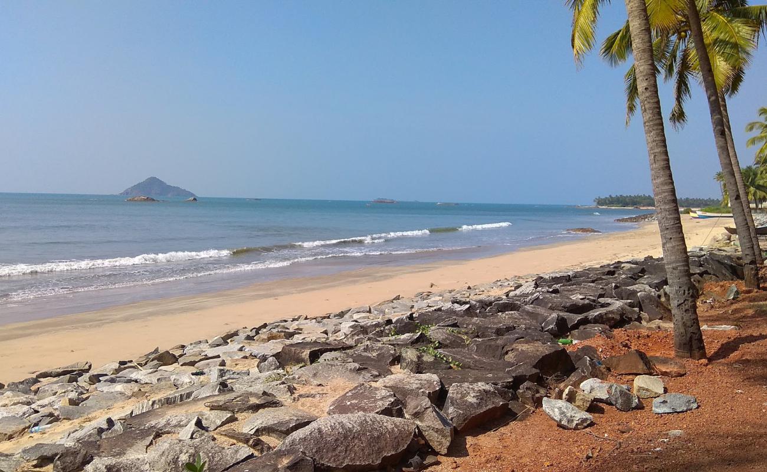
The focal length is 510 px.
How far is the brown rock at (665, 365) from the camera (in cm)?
511.1
